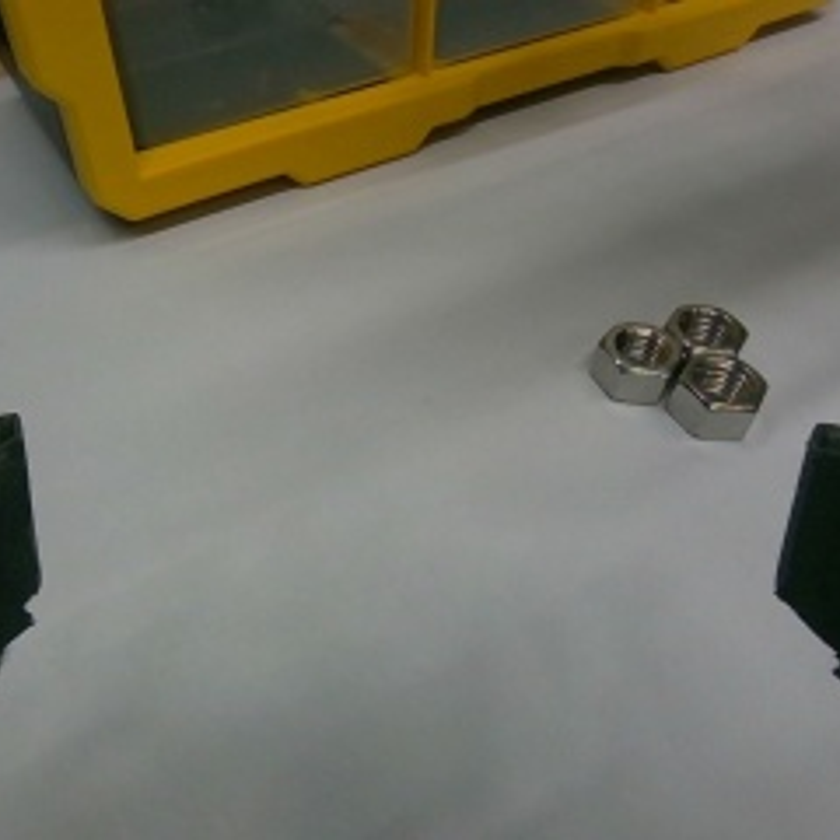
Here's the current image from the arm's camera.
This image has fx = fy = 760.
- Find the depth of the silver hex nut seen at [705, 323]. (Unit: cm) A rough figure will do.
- Approximately 21 cm.
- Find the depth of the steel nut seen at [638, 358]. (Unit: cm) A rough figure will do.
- Approximately 21 cm.
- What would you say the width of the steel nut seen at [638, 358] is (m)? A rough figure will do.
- Approximately 0.02 m.
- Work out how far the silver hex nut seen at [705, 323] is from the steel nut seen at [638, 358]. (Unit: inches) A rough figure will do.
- Approximately 1 in.
